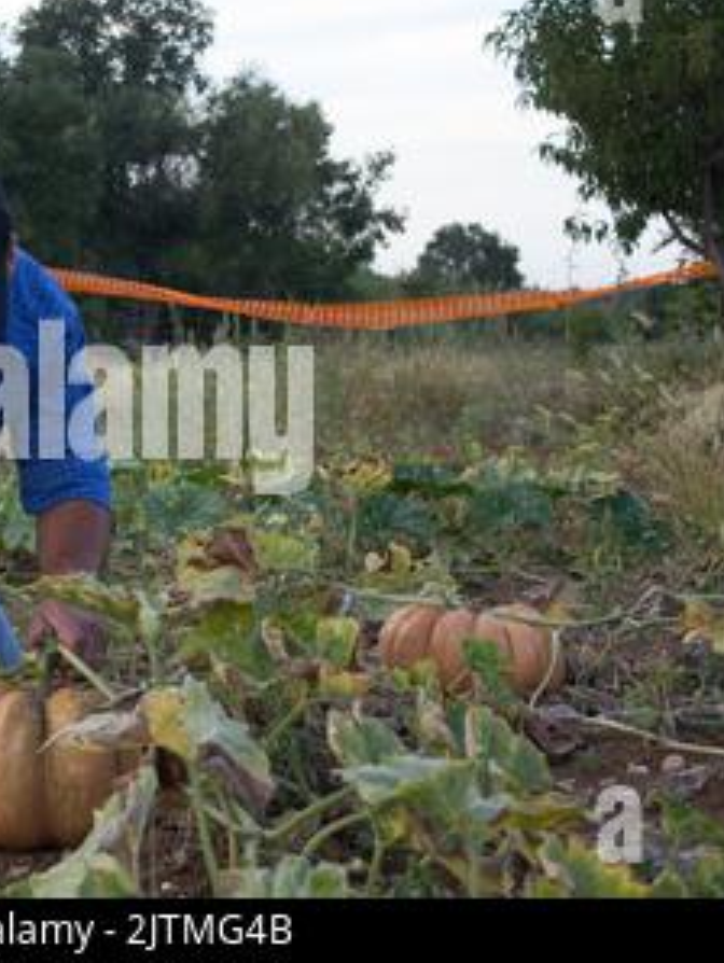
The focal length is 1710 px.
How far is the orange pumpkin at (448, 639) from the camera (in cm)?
272.9
